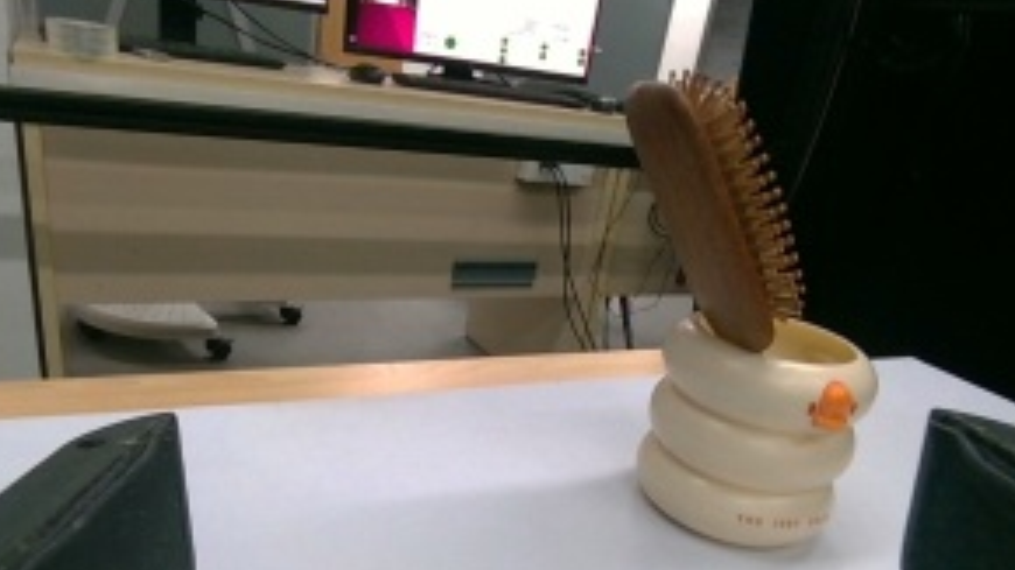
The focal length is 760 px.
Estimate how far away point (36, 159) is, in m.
1.24
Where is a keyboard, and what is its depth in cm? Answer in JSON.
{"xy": [526, 96], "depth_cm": 168.9}
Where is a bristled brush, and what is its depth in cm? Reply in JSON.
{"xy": [705, 166], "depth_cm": 30.2}
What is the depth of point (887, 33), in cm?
139.6
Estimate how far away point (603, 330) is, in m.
1.87
